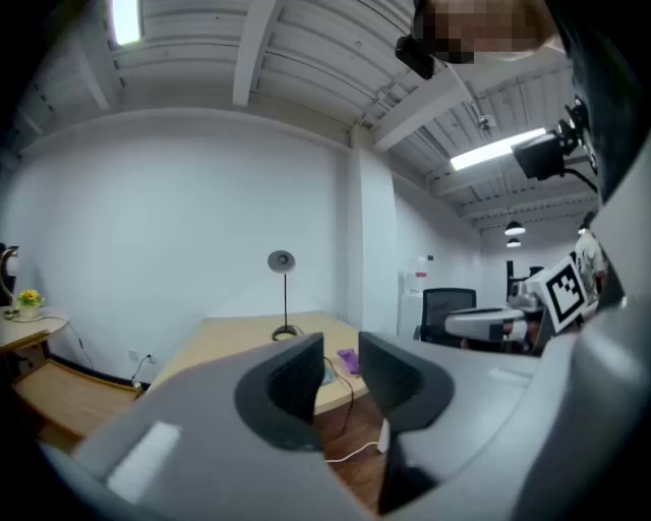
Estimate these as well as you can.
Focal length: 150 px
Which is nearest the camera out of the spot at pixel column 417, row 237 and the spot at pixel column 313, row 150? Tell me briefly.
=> The spot at pixel column 313, row 150.
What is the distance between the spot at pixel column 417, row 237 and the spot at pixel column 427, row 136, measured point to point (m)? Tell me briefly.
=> They're about 1.38 m apart.
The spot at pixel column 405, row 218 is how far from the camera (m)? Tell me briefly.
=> Maybe 1.92 m.
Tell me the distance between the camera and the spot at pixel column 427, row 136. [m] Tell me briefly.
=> That's 1.42 m.
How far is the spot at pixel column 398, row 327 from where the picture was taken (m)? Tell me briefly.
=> I'd estimate 1.65 m.
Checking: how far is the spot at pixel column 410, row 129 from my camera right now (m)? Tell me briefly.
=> Around 1.13 m.
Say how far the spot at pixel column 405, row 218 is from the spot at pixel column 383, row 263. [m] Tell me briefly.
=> roughly 1.00 m
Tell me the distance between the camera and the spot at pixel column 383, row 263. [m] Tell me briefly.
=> 1.35 m or so.
